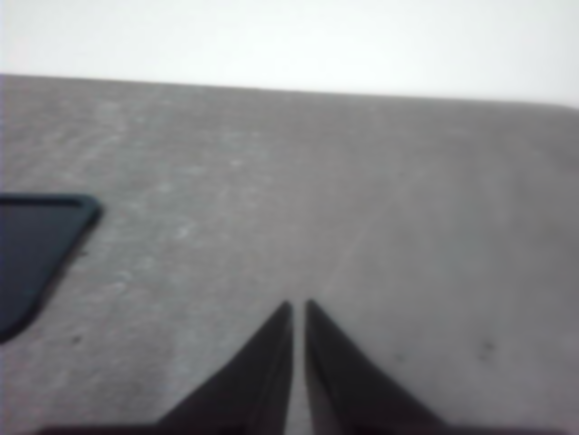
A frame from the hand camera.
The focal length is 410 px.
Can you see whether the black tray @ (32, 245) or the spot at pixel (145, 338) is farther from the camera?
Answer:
Of the black tray @ (32, 245) and the spot at pixel (145, 338), the one sitting further away is the black tray @ (32, 245).
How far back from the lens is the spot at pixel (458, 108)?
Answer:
The spot at pixel (458, 108) has a depth from the camera of 689 mm.
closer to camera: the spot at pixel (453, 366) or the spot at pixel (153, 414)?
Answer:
Weighing the spot at pixel (453, 366) against the spot at pixel (153, 414) for camera distance, the nearer is the spot at pixel (153, 414).
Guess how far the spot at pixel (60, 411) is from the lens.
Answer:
From where the picture was taken, the spot at pixel (60, 411) is about 213 mm away.
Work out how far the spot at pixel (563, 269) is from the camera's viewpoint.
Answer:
The camera is separated from the spot at pixel (563, 269) by 342 mm.
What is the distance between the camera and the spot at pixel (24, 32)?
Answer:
The camera sees the spot at pixel (24, 32) at a depth of 651 mm.
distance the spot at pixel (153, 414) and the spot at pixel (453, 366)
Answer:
Measured point to point, the spot at pixel (153, 414) and the spot at pixel (453, 366) are 177 mm apart.
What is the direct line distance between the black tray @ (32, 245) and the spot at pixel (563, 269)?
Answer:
The real-world distance between the black tray @ (32, 245) and the spot at pixel (563, 269) is approximately 428 mm.
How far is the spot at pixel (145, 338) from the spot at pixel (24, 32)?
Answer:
The vector from the spot at pixel (145, 338) to the spot at pixel (24, 32) has a length of 640 mm.
